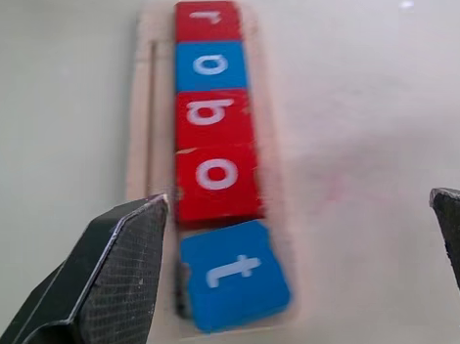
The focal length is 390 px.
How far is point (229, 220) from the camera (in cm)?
14.2
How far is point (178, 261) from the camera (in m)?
0.138
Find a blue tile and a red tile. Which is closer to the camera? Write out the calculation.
Blue tile: at (237, 282), depth ≈ 12.5 cm
Red tile: at (202, 21), depth ≈ 19.5 cm
Depths: 12.5 < 19.5
Closer: blue tile
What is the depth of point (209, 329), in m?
0.119
